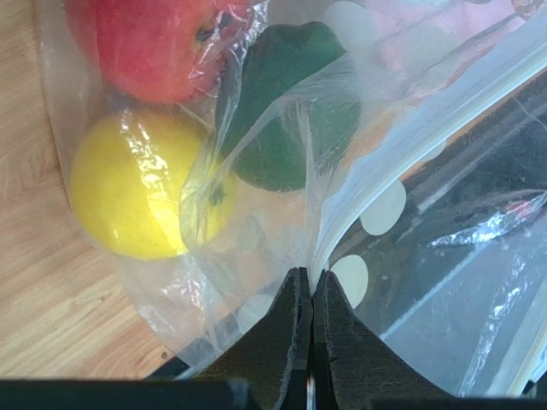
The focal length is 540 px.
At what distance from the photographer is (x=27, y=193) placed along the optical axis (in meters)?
0.291

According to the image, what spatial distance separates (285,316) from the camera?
0.353 feet

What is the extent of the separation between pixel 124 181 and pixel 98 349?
0.153 meters

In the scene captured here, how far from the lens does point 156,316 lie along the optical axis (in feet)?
1.179

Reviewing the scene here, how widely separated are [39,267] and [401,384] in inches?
10.91

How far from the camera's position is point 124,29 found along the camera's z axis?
0.232 metres

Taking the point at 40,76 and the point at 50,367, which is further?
the point at 50,367

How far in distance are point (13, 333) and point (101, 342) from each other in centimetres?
5.5

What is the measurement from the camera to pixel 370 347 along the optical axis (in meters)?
0.091

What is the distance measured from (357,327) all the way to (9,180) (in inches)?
9.39

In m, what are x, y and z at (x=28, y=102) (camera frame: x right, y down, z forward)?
(-0.120, -0.051, 0.274)

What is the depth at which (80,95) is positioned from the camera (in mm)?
275

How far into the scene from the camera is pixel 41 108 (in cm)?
27.9

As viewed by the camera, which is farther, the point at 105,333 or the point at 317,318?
the point at 105,333

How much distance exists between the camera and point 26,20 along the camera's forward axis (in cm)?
25.9

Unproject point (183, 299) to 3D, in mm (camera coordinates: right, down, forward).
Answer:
(-58, 62, 354)

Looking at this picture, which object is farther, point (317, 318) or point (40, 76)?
point (40, 76)

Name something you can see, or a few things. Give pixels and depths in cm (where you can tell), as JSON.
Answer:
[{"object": "red apple", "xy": [146, 11], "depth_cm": 22.8}, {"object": "yellow lemon", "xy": [133, 184], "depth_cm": 25.4}, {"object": "zip-top bag", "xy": [474, 160]}]
